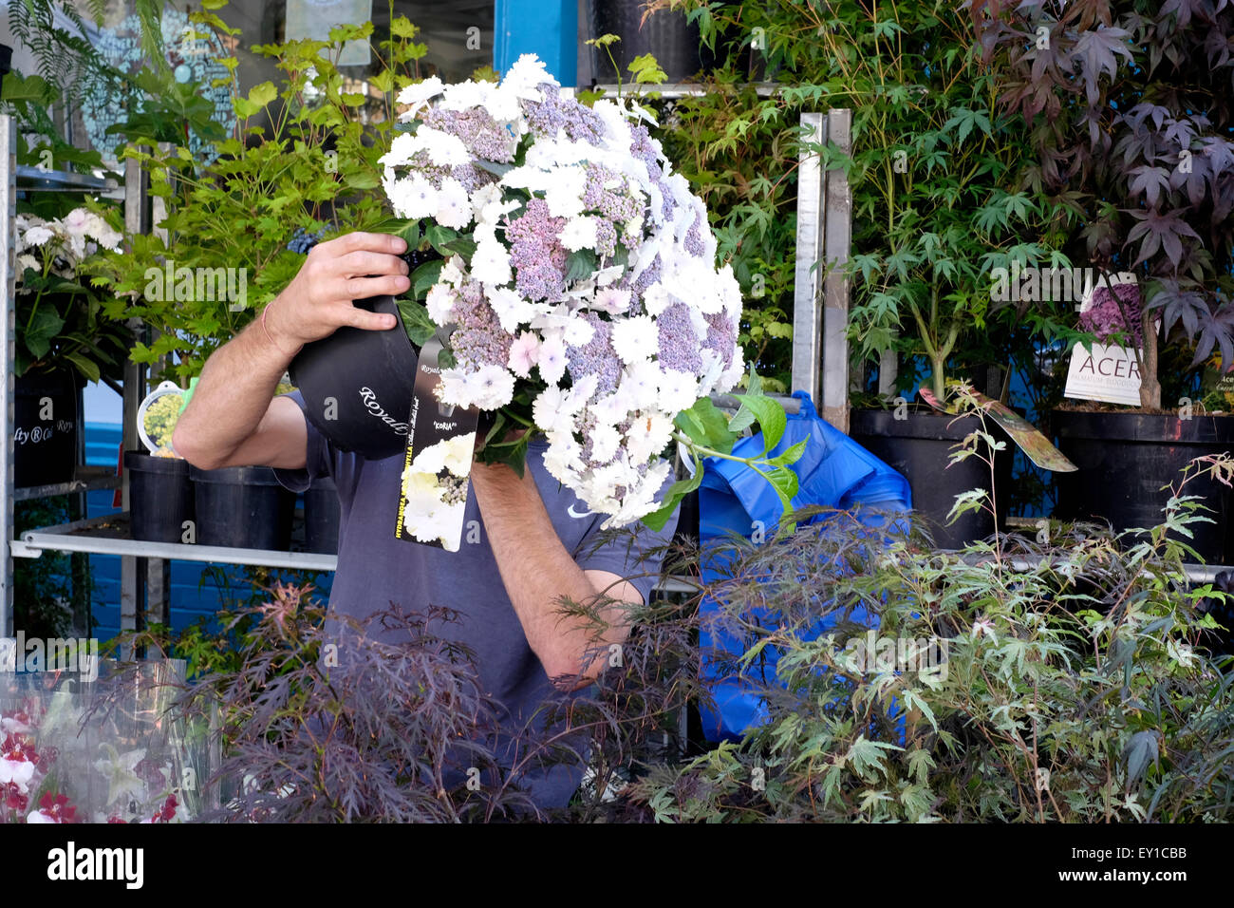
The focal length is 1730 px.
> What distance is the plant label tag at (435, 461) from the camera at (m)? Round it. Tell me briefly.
1.6 m, roughly.
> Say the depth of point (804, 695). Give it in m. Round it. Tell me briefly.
About 1.5 m from the camera.
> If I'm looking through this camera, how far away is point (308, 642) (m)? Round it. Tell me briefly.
Approximately 1.5 m.
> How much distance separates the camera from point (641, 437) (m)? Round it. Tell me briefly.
1.6 m from the camera.
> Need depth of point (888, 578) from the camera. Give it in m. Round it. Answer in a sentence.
I'd estimate 1.6 m.
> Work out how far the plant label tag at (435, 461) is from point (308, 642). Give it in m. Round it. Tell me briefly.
About 0.2 m apart.
